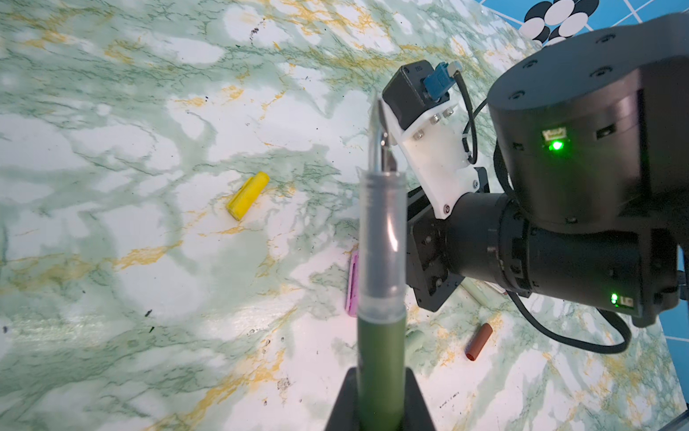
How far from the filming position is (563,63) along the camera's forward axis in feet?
0.353

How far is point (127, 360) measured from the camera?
0.629 feet

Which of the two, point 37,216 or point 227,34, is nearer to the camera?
point 37,216

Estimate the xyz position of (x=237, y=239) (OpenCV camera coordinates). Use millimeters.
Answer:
(-80, 17, 237)

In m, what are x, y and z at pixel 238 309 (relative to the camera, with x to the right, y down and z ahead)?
(-0.076, 0.064, 0.224)

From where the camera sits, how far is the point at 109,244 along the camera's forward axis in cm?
20.4

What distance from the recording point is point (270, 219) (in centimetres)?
25.2

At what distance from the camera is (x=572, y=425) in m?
0.341

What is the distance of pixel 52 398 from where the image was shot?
0.176 m

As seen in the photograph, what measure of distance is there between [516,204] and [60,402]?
268 millimetres

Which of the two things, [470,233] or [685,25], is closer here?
[685,25]

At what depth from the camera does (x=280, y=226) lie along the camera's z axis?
25.4 cm

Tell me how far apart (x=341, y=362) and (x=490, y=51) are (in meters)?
0.524

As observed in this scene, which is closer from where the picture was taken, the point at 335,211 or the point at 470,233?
the point at 470,233

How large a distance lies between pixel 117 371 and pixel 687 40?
295mm

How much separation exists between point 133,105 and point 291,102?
12.1cm

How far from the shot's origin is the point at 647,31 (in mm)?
93
